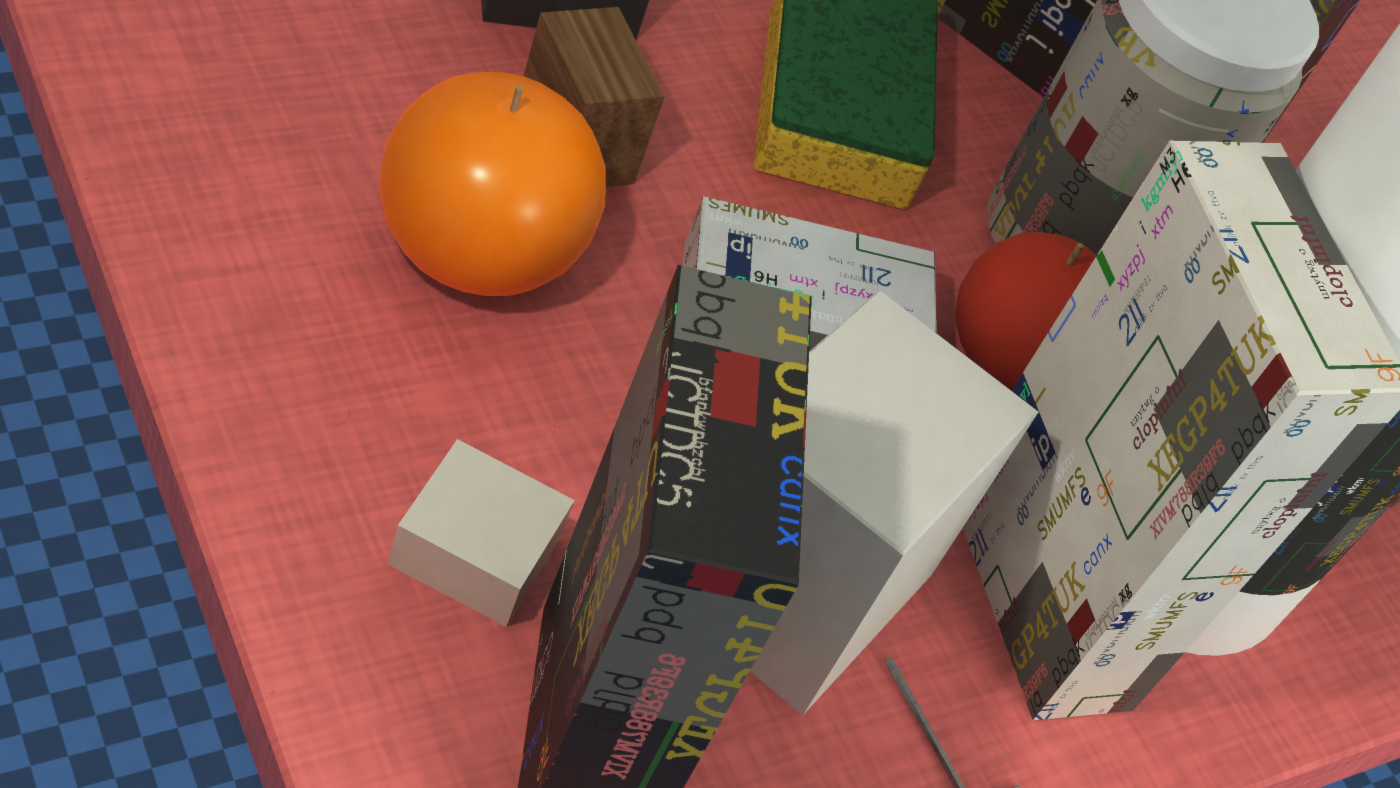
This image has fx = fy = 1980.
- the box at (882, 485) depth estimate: 573 mm
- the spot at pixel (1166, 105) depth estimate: 696 mm
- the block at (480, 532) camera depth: 614 mm
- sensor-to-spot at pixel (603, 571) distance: 511 mm
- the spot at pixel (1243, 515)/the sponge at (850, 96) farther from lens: the sponge at (850, 96)
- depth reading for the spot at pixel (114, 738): 1464 mm
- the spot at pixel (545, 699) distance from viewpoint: 570 mm
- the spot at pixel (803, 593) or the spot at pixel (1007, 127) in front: the spot at pixel (803, 593)
